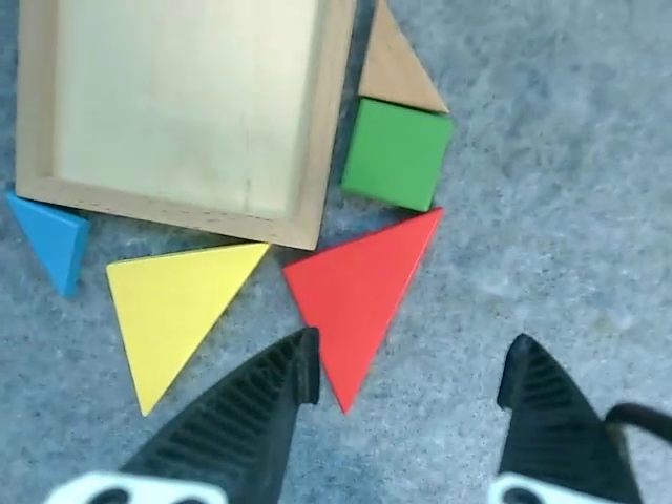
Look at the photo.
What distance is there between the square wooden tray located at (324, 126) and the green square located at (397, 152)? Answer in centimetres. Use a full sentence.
The straight-line distance between the square wooden tray located at (324, 126) and the green square located at (397, 152) is 2.9 cm.
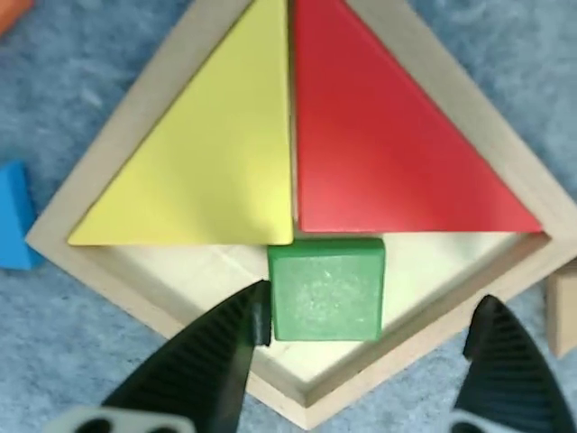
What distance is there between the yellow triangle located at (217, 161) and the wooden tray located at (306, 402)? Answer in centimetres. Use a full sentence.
The straight-line distance between the yellow triangle located at (217, 161) and the wooden tray located at (306, 402) is 9.8 cm.
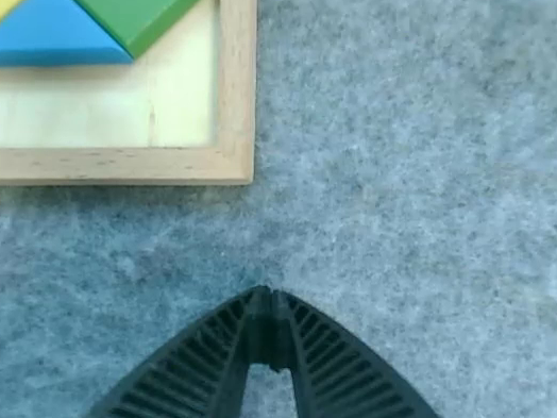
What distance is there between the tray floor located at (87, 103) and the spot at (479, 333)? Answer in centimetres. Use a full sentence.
The straight-line distance between the tray floor located at (87, 103) and the spot at (479, 333) is 13.1 cm.
